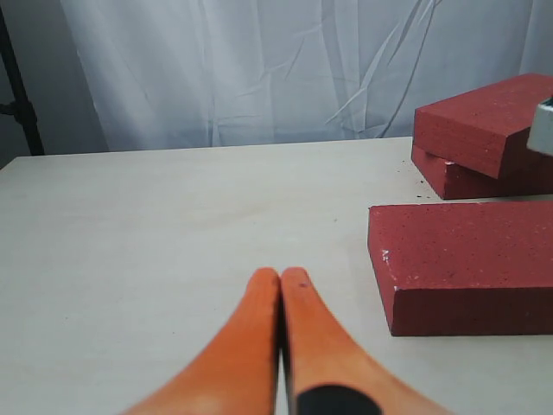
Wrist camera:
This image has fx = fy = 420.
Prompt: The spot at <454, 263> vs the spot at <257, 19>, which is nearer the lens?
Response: the spot at <454, 263>

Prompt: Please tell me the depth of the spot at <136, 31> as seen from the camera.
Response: around 0.654 metres

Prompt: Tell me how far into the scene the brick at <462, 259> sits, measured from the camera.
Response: around 0.342 metres

